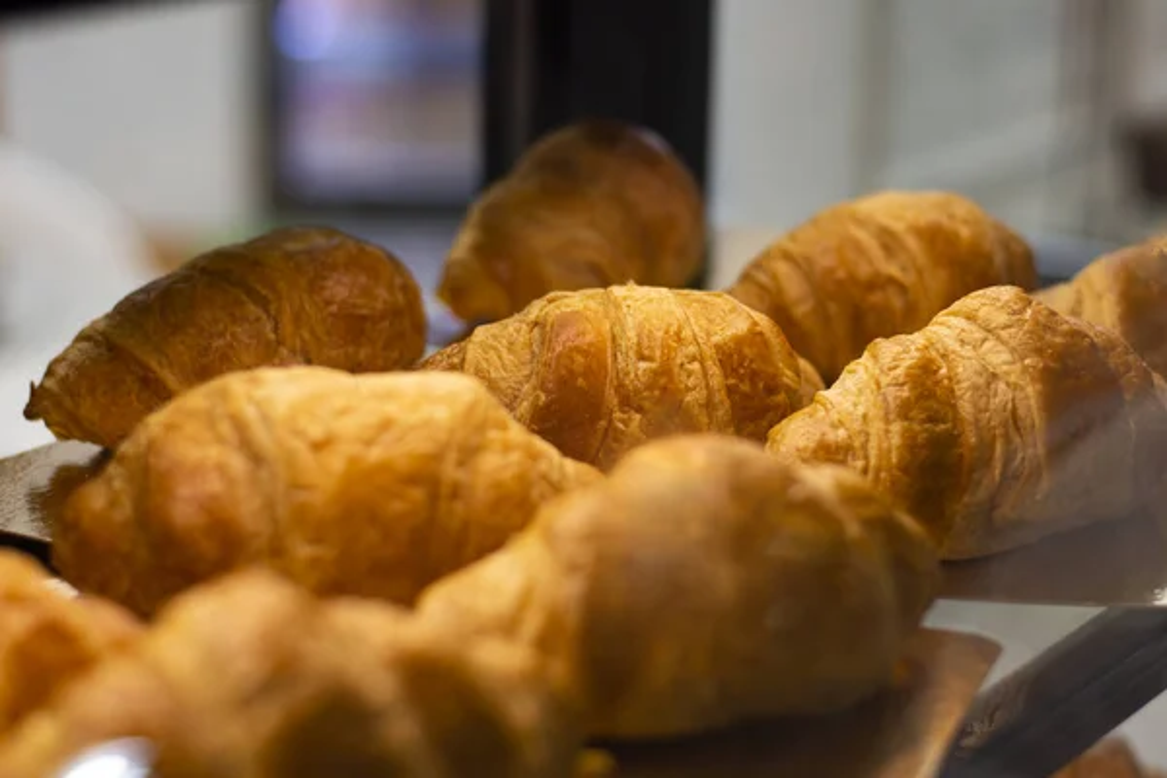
Prompt: Give the depth of the crispy croissant crust located at (310, 485) relative to the camera. Measure in centimetres. Leave out the unit.
Response: 56

Prompt: Could you estimate how far the spot at pixel (475, 590) is from the camera? Measure in centimetres. Leave out the unit.
Response: 52

Prompt: Work out which of the spot at pixel (1039, 627) and the spot at pixel (841, 561) is closer to the camera.
Response: spot at pixel (841, 561)

Prompt: Could you work out the distance between the crispy croissant crust located at (310, 485) and the spot at pixel (376, 421)? Measure in centimetres. Leave out the unit.
Response: 2

Prompt: Let me check the distance from the spot at pixel (1039, 627) to the spot at pixel (475, 590). Measure in centimetres. Leave out the unit.
Response: 18

Prompt: Please report the distance between the lens and the spot at pixel (376, 421). Measure in centimetres. Leave out the unit.
Response: 57

